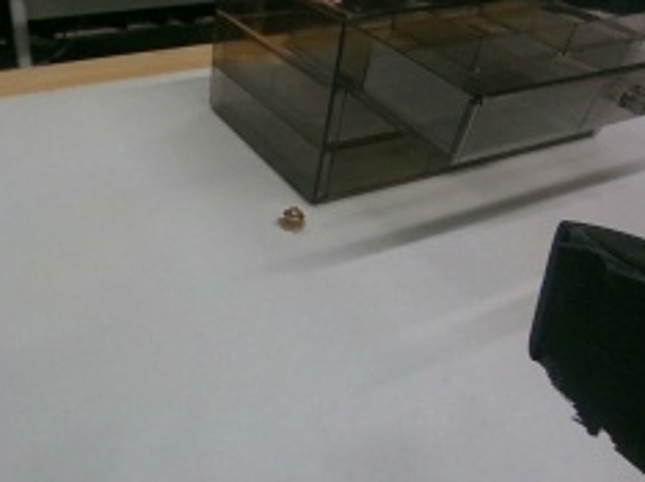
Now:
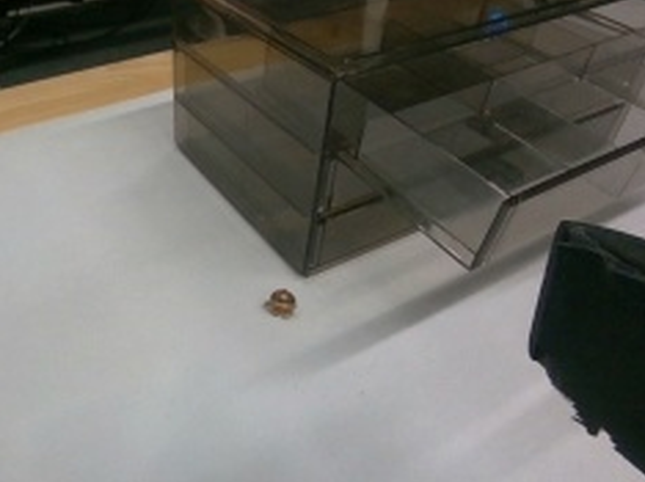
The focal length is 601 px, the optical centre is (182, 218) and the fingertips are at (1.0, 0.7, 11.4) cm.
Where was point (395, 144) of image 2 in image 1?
[394, 82]
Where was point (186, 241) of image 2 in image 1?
[211, 172]
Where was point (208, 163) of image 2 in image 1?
[238, 121]
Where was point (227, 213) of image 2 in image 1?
[250, 158]
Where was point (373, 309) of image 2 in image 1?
[372, 231]
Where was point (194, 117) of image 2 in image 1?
[228, 77]
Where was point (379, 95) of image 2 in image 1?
[383, 39]
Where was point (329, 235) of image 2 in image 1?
[338, 167]
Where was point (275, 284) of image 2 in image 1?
[288, 205]
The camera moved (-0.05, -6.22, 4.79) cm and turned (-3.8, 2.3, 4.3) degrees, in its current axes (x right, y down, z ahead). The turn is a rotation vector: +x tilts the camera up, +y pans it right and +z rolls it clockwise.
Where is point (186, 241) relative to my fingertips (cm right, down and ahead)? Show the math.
Match in image 1: (211, 172)
Lens distortion: small
Corrected for the turn = (211, 172) rotated by (3.8, -2.3, -4.3) degrees = (182, 131)
Disparity in y = 131 - 241 = -110 px
Pixels from centre = 131 - 218 = -87 px
Depth = (focal length * move down - pixels from centre * move ahead) / disparity = (601 * (-6.22) - (-87) * 4.79) / (-110) = (-3738.22 - (-416.73)) / (-110) = -3321.49 / (-110) = 30.2 cm
Right of the camera = (x - centre x) * depth / focal length = (186 - 182) * 30.2 / 601 = 0.2 cm
Down from the camera = (y - centre y) * depth / focal length = (241 - 218) * 30.2 / 601 = 1.2 cm
From the fingertips = (right, down, depth) - fingertips = (0.2, 1.2, 30.2) - (1.0, 0.7, 11.4) = (-0.8, 0.5, 18.8) cm
Between the fingers? no
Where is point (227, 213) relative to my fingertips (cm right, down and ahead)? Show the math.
Match in image 1: (250, 158)
Lens distortion: small
Corrected for the turn = (250, 158) rotated by (3.8, -2.3, -4.3) degrees = (220, 114)
Disparity in y = 114 - 213 = -99 px
Pixels from centre = 114 - 218 = -104 px
Depth = (focal length * move down - pixels from centre * move ahead) / disparity = (601 * (-6.22) - (-104) * 4.79) / (-99) = (-3738.22 - (-498.16)) / (-99) = -3240.06 / (-99) = 32.7 cm
Right of the camera = (x - centre x) * depth / focal length = (227 - 182) * 32.7 / 601 = 2.4 cm
Down from the camera = (y - centre y) * depth / focal length = (213 - 218) * 32.7 / 601 = -0.3 cm
From the fingertips = (right, down, depth) - fingertips = (2.4, -0.3, 32.7) - (1.0, 0.7, 11.4) = (1.4, -1.0, 21.3) cm
Between the fingers? no
